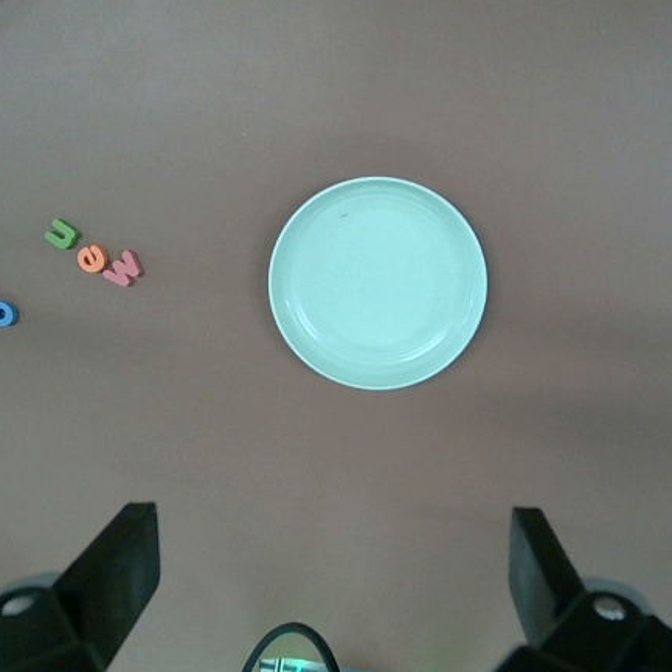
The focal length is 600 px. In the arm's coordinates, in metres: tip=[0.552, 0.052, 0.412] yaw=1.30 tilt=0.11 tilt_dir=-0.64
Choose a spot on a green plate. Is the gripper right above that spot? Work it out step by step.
Green plate: pixel (377, 283)
Where the gripper would land: (380, 271)
Error right in the picture ≈ -0.002 m
Error up in the picture ≈ -0.010 m
Picture right, in the arm's axes = (cos(yaw), sin(yaw)) = (cos(1.30), sin(1.30)) = (0.267, 0.964)
Picture up, in the arm's axes = (-sin(yaw), cos(yaw)) = (-0.964, 0.267)
Move = error right * picture right + error up * picture up = -0.002 * (0.267, 0.964) + (-0.010) * (-0.964, 0.267) = (0.009, -0.005) m
New position = tip + move = (0.552, 0.052) + (0.009, -0.005) = (0.561, 0.047) m
Length of the move = sqrt(0.009^2 + (-0.005)^2) = 0.010 m
Lined up (within 0.02 m)? 0.010 < 0.02, so yes
